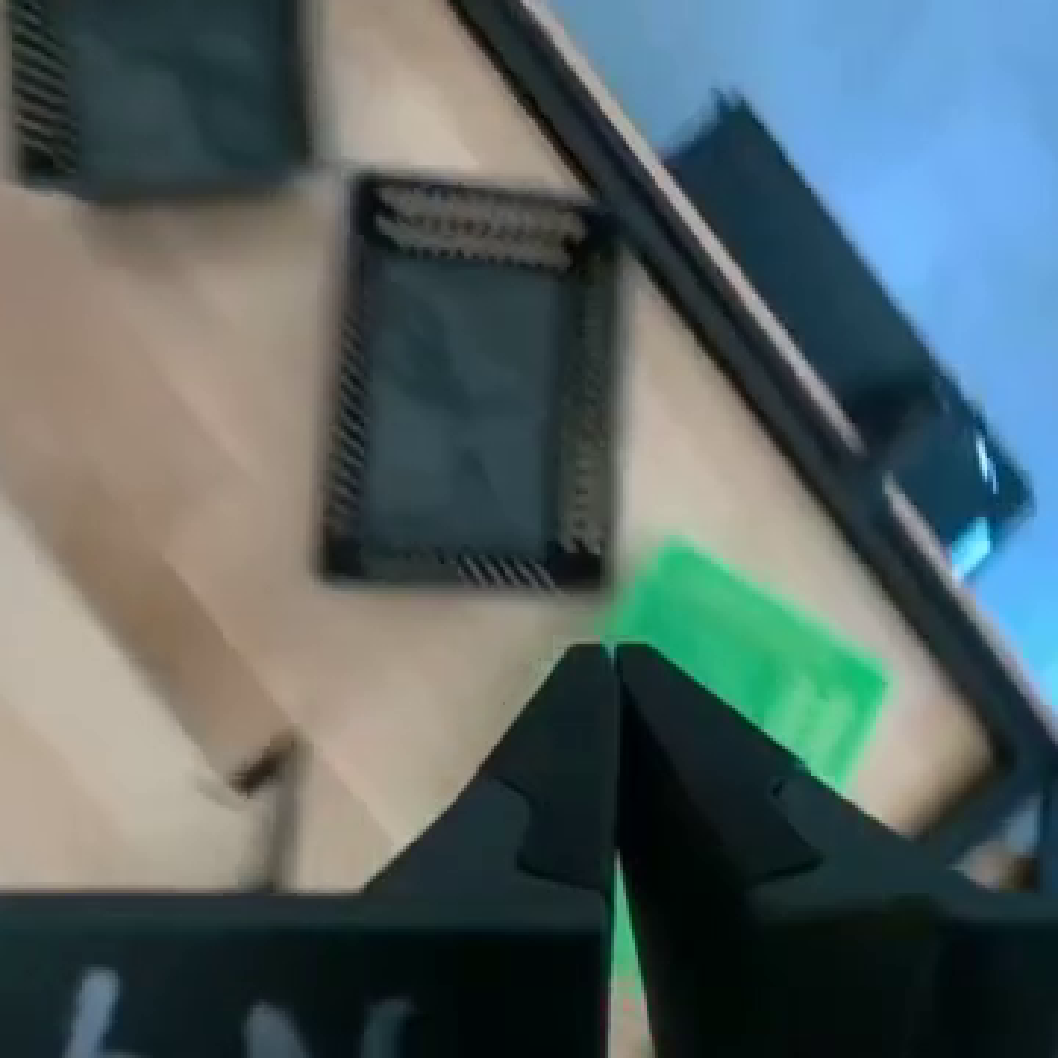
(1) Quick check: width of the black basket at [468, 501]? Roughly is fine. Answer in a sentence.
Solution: A grasp on the black basket at [468, 501] requires a jaw opening of about 12 cm.
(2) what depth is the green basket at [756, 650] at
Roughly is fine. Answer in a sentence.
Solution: The green basket at [756, 650] lies at roughly 40 cm from the camera.
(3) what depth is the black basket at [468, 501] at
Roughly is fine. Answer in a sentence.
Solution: The black basket at [468, 501] lies at roughly 41 cm from the camera.
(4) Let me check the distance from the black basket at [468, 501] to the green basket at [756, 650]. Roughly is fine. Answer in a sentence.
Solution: As the crow flies, the black basket at [468, 501] to the green basket at [756, 650] is 14 cm.
